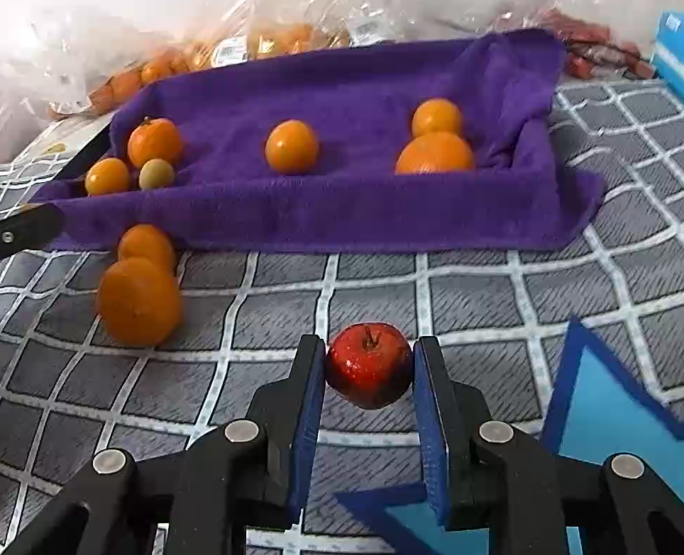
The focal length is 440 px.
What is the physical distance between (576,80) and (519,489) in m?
0.366

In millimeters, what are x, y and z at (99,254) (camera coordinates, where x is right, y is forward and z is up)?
(-155, 249, 12)

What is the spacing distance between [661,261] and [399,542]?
0.154m

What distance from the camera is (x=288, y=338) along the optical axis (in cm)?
18.1

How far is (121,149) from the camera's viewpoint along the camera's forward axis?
0.314 m

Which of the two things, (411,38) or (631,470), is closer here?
(631,470)

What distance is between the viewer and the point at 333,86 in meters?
0.349

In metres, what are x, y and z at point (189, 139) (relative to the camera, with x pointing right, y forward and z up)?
(-0.128, 0.334, 0.112)

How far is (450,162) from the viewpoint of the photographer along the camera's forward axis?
0.195 m

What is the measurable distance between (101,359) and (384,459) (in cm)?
14.3

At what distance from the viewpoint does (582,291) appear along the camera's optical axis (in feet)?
0.534

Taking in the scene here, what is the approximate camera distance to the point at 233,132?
1.059ft

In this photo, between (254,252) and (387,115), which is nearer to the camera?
(254,252)

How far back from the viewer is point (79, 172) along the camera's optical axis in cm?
29.6

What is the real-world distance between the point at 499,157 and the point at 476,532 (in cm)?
19.0

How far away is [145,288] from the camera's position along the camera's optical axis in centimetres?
18.0

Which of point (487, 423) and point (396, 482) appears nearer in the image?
point (487, 423)
